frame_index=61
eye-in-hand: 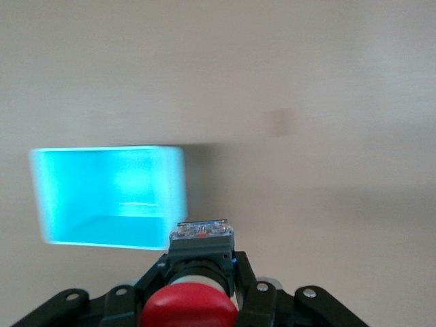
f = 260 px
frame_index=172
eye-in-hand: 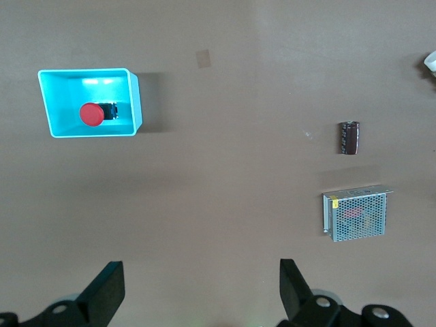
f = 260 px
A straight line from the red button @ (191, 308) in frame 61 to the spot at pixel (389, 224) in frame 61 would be 27.3 centimeters long.
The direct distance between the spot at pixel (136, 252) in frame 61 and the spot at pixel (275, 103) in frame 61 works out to 26.3 centimeters.
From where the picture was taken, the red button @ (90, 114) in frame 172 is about 41.7 centimeters away.
